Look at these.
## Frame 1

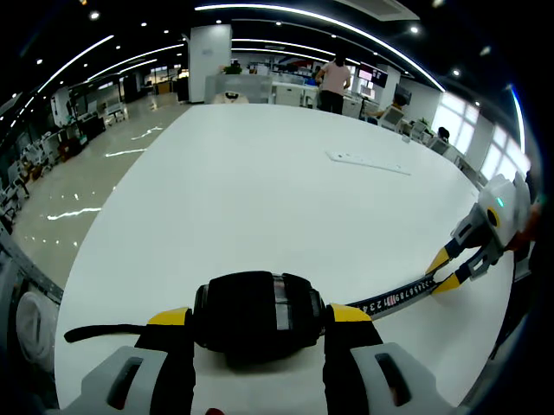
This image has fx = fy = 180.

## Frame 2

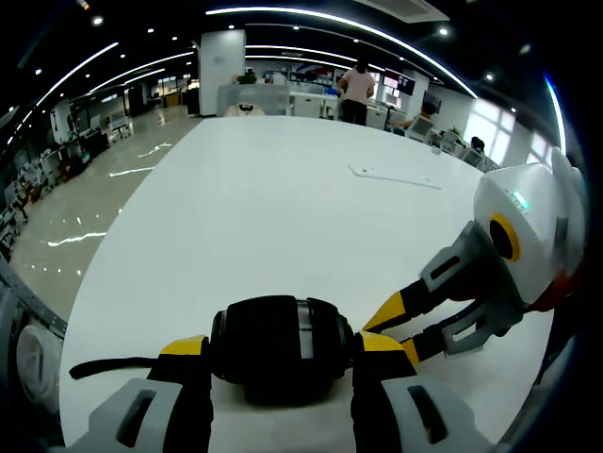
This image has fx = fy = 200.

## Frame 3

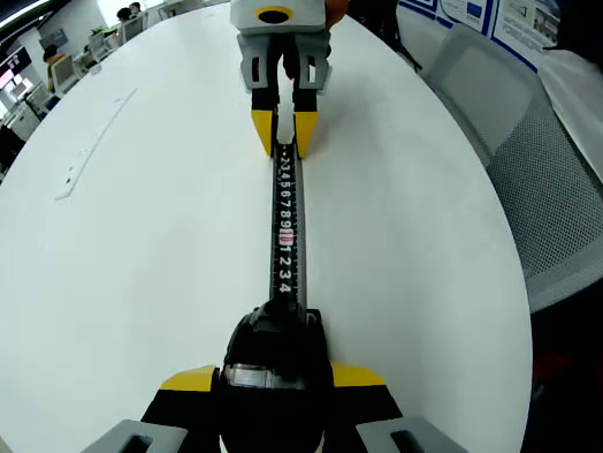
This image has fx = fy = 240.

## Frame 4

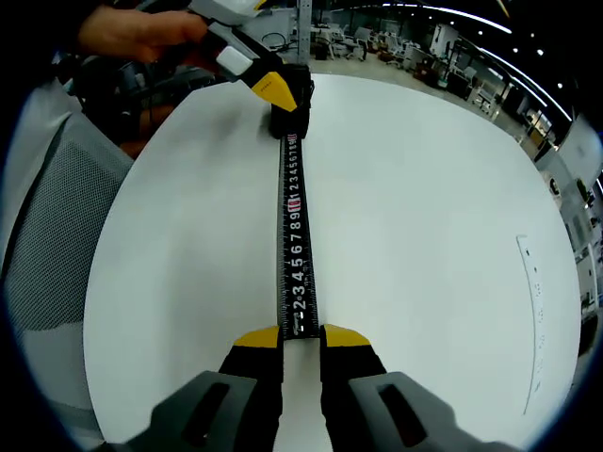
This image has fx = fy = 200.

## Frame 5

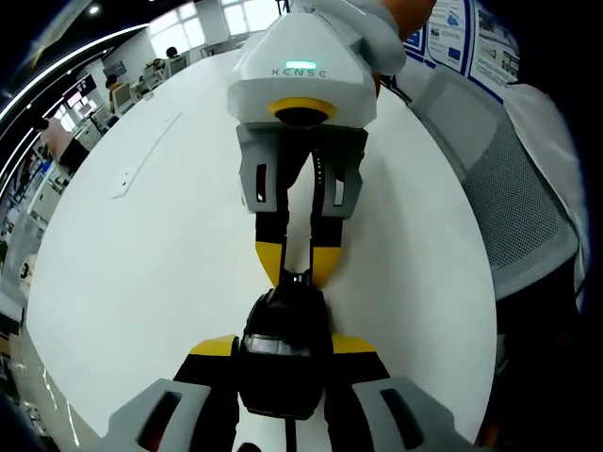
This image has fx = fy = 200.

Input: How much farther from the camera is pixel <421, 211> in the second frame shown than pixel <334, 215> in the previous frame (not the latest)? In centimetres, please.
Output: 15.5
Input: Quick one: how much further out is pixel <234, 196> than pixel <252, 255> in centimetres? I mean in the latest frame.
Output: 3.9
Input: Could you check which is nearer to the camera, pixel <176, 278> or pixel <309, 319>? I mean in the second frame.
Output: pixel <309, 319>
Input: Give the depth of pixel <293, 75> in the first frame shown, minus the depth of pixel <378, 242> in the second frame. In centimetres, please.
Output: 359.1
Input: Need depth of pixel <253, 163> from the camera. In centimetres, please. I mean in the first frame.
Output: 33.6
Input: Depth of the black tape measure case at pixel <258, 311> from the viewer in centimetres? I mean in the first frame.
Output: 7.9
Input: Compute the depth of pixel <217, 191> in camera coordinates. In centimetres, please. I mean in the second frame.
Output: 30.2
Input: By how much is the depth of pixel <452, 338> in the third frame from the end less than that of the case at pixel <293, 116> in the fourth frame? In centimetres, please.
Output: 3.9
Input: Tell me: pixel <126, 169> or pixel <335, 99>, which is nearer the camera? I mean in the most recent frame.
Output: pixel <335, 99>
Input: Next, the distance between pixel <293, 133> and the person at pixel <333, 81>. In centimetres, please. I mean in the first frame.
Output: 273.3
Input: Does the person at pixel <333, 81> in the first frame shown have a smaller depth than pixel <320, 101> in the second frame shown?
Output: Yes
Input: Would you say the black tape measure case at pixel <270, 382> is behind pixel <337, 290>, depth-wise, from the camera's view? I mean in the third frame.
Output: No
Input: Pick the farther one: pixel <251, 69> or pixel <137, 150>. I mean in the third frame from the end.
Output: pixel <137, 150>
